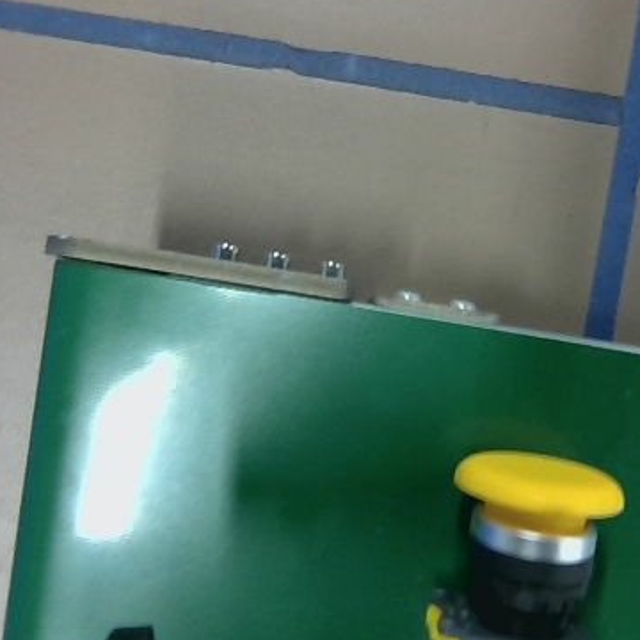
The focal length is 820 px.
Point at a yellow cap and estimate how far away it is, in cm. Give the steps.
Location: (530, 491)
Endpoints: (453, 479), (622, 507)
Apparent span = sqrt((622 - 453)^2 + (507 - 479)^2) = 171 px
Physical span ≈ 4.4 cm
Distance from the camera = focal length * physical span / apparent span = 820 * 4.4 / 171 = 21.1 cm
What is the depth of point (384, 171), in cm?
28.2
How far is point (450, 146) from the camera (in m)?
0.28
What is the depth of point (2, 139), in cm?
28.2
